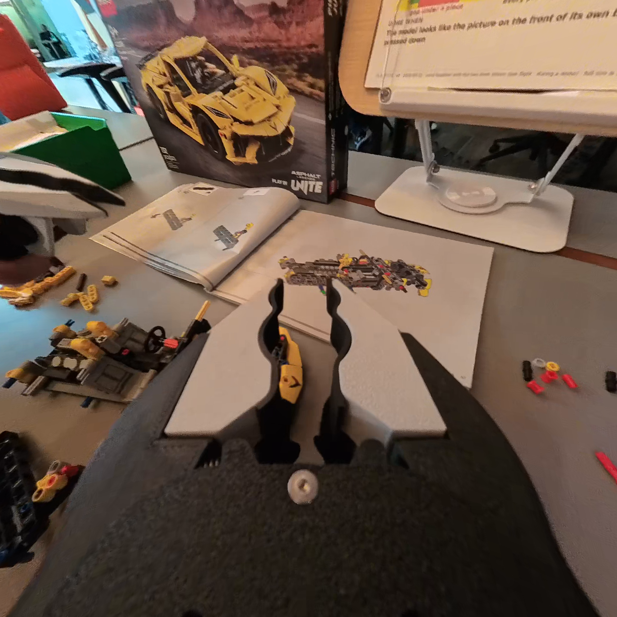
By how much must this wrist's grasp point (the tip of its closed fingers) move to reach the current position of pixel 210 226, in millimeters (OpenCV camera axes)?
(-141, -103, 221)

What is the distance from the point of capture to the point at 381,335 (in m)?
0.094

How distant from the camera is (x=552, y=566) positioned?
1.70 inches

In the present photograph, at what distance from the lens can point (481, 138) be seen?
2161 millimetres

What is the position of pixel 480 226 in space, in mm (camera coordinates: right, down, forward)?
(215, -102, 323)

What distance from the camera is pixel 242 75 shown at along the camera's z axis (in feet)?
1.093

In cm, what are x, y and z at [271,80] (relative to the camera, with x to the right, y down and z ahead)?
(-4.6, -28.1, 31.9)

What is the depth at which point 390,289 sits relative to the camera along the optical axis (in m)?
0.270

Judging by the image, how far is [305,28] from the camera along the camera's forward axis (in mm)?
268

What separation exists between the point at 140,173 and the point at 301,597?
0.706 metres

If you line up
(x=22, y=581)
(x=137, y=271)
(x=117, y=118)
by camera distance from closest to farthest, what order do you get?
(x=22, y=581) < (x=137, y=271) < (x=117, y=118)

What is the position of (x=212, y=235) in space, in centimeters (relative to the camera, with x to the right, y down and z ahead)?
(-13.1, -9.9, 35.4)

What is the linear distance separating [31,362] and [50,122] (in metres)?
0.610

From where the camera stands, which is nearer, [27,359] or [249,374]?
[249,374]

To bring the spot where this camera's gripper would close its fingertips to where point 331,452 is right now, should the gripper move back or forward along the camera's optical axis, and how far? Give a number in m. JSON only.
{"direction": "forward", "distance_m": 0.027}

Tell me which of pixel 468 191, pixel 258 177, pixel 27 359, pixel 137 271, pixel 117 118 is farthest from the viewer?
pixel 117 118

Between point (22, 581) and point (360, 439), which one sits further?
point (22, 581)

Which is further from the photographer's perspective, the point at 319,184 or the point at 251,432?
the point at 319,184

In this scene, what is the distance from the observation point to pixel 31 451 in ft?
0.651

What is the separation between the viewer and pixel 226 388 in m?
0.074

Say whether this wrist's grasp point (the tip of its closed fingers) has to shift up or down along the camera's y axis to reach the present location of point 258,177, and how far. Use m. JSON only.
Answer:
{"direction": "up", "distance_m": 0.203}

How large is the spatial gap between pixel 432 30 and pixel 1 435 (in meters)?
0.494

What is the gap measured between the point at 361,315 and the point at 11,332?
391 millimetres

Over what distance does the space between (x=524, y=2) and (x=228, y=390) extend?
34.3 cm

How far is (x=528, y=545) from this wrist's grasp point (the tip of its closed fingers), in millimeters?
127

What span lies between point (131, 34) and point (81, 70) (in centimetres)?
124.6

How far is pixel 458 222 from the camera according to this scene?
331mm
